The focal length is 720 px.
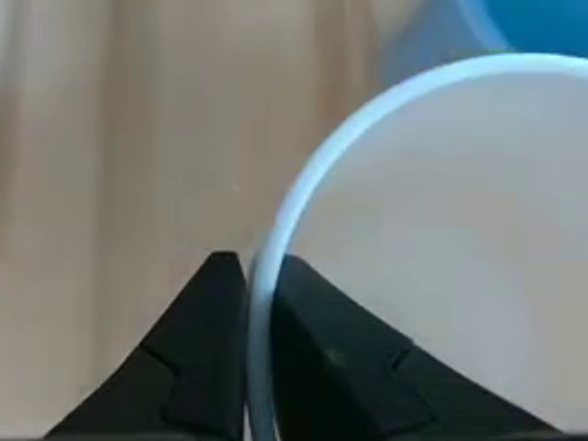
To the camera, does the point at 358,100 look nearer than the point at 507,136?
No

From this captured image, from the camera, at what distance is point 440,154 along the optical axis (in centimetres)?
13.4

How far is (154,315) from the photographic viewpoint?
1.349 ft

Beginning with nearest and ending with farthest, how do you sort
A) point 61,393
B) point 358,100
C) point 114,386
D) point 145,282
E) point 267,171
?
point 114,386 → point 61,393 → point 145,282 → point 267,171 → point 358,100

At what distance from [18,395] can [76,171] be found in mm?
132

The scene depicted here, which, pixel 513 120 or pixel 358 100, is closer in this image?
pixel 513 120

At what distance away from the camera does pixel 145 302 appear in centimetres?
41.1

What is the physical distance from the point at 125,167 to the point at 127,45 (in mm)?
87

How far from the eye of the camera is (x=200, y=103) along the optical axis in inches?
18.14

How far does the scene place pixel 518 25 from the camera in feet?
0.977

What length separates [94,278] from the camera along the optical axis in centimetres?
40.7

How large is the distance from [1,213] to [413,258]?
319mm

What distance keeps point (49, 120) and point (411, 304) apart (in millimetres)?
336

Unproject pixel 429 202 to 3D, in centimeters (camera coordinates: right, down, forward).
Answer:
(2.5, -0.4, 14.3)

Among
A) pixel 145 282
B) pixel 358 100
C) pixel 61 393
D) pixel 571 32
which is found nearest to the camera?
pixel 571 32

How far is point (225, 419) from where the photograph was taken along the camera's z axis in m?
0.062

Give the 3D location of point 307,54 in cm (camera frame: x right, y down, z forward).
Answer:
(0.8, -11.5, 49.5)

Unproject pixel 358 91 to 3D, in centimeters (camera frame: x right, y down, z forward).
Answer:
(4.2, -8.9, 49.7)

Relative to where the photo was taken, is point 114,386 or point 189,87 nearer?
point 114,386

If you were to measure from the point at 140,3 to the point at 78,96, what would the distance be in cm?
8.3

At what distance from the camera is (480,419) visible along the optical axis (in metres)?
0.066

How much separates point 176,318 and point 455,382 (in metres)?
0.030

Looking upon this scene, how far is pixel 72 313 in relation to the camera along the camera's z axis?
0.398 m
